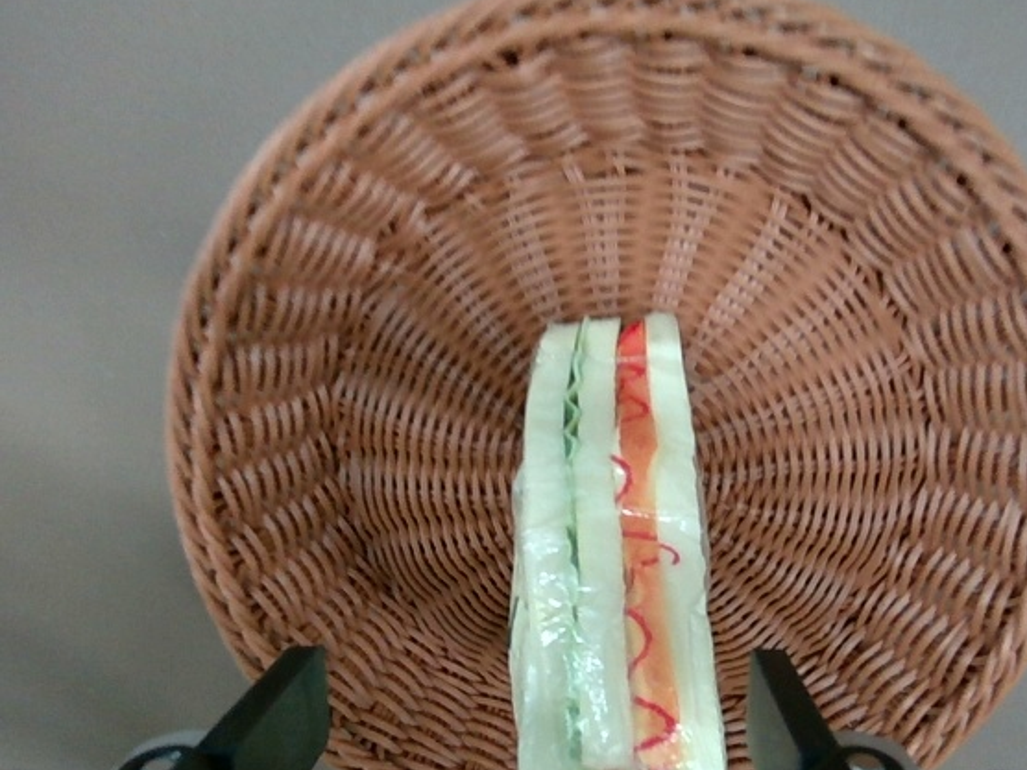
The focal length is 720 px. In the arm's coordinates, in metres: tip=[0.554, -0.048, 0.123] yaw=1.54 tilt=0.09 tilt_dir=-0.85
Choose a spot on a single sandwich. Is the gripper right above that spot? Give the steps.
Single sandwich: at (608, 586)
Spot straight below the gripper: (550, 630)
Error right in the picture: about 0.014 m
Error up in the picture: about 0.007 m
Picture right, in the arm's axes = (cos(yaw), sin(yaw)) = (cos(1.54), sin(1.54)) = (0.031, 1.000)
Picture up, in the arm's axes = (-sin(yaw), cos(yaw)) = (-1.000, 0.031)
Move = error right * picture right + error up * picture up = 0.014 * (0.031, 1.000) + 0.007 * (-1.000, 0.031) = (-0.007, 0.014) m
Goal = tip + move = (0.554, -0.048) + (-0.007, 0.014) = (0.547, -0.034) m
Distance to move = sqrt((-0.007)^2 + 0.014^2) = 0.016 m
Lined up (within 0.02 m)? 0.016 < 0.02, so yes
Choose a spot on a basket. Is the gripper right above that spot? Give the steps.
Basket: at (368, 346)
Spot straight below the gripper: (550, 630)
Error right in the picture: about -0.079 m
Error up in the picture: about 0.060 m
Picture right, in the arm's axes = (cos(yaw), sin(yaw)) = (cos(1.54), sin(1.54)) = (0.031, 1.000)
Picture up, in the arm's axes = (-sin(yaw), cos(yaw)) = (-1.000, 0.031)
Move = error right * picture right + error up * picture up = -0.079 * (0.031, 1.000) + 0.060 * (-1.000, 0.031) = (-0.062, -0.077) m
Goal = tip + move = (0.554, -0.048) + (-0.062, -0.077) = (0.492, -0.125) m
Distance to move = sqrt((-0.062)^2 + (-0.077)^2) = 0.099 m
Lined up (within 0.02 m)? 0.099 >= 0.02, so no
